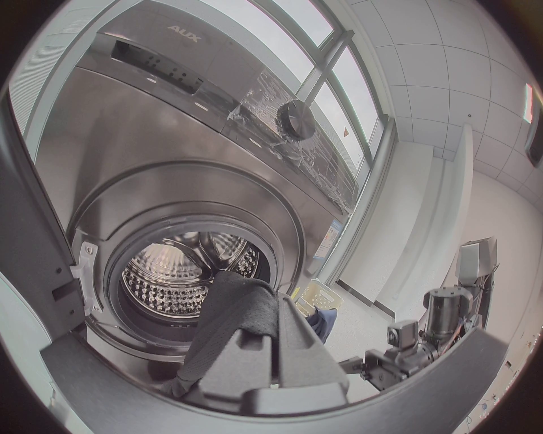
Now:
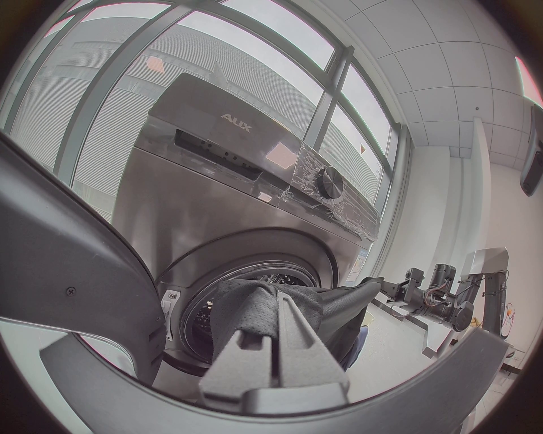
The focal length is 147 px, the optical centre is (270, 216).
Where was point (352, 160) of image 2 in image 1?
[333, 141]
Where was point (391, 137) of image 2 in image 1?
[377, 127]
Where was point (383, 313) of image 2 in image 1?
[352, 297]
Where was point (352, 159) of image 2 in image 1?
[334, 141]
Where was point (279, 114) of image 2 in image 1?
hidden
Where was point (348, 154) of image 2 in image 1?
[331, 134]
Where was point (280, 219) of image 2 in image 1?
[224, 152]
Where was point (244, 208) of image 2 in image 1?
[173, 128]
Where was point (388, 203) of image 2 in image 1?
[365, 191]
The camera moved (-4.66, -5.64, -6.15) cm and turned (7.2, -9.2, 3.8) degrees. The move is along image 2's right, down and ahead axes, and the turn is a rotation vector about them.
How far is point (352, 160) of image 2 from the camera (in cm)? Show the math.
Match in image 1: (333, 141)
Lens distortion: too large to triangulate
Depth by eye ~ 136.1 cm
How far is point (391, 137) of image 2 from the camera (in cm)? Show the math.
Match in image 1: (377, 127)
Lens distortion: too large to triangulate
Depth by eye ~ 171.3 cm
